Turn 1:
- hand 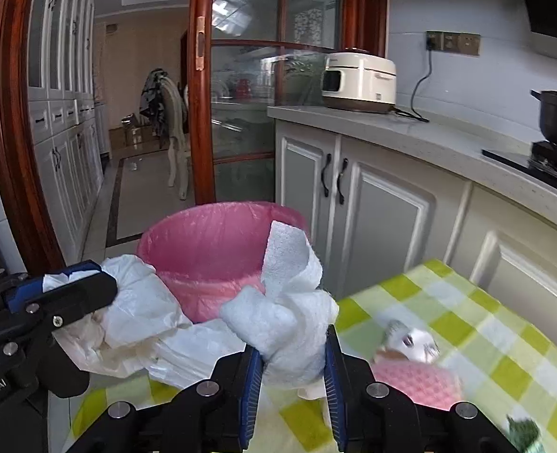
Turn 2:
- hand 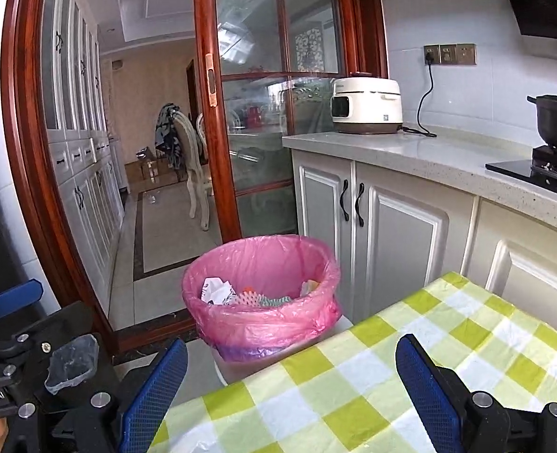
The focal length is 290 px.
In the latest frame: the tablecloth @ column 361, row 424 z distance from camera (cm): 25.5
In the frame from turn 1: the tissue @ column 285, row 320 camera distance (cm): 10.0
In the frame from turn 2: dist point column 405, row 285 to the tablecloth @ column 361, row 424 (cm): 51.3
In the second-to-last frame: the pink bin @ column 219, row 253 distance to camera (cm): 53.2
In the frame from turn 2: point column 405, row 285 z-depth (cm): 70.1
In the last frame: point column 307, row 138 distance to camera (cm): 95.6
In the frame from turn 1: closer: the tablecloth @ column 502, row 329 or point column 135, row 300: point column 135, row 300
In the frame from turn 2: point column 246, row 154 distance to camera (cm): 121.7
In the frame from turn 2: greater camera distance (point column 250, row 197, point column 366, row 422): point column 250, row 197
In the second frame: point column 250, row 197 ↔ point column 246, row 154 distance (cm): 19.4
